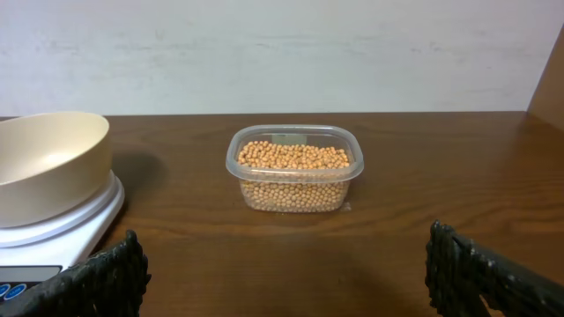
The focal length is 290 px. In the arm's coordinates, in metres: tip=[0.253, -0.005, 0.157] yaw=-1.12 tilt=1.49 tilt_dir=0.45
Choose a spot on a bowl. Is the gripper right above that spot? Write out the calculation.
Bowl: at (55, 151)
Where the gripper would land: below the picture
Error right in the picture ≈ -0.291 m
Error up in the picture ≈ 0.257 m
Picture right, in the arm's axes = (cos(yaw), sin(yaw)) = (cos(-1.12), sin(-1.12)) = (0.436, -0.900)
Picture up, in the arm's axes = (-sin(yaw), cos(yaw)) = (0.900, 0.436)
Move = error right × picture right + error up × picture up = -0.291 × (0.436, -0.900) + 0.257 × (0.900, 0.436) = (0.104, 0.374) m
Target = tip + move = (0.253, -0.005) + (0.104, 0.374) = (0.357, 0.369) m
Distance to move = √(0.104² + 0.374²) = 0.388 m
Lined up (within 0.02 m)? 0.388 ≥ 0.02, so no
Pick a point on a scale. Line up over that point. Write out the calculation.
Scale: at (44, 246)
Where the gripper would land: below the picture
Error right in the picture ≈ -0.235 m
Error up in the picture ≈ 0.135 m
Picture right, in the arm's axes = (cos(yaw), sin(yaw)) = (cos(-1.12), sin(-1.12)) = (0.436, -0.900)
Picture up, in the arm's axes = (-sin(yaw), cos(yaw)) = (0.900, 0.436)
Move = error right × picture right + error up × picture up = -0.235 × (0.436, -0.900) + 0.135 × (0.900, 0.436) = (0.019, 0.270) m
Target = tip + move = (0.253, -0.005) + (0.019, 0.270) = (0.272, 0.265) m
Distance to move = √(0.019² + 0.270²) = 0.271 m
Lined up to begin with (within 0.02 m)? 0.271 ≥ 0.02, so no
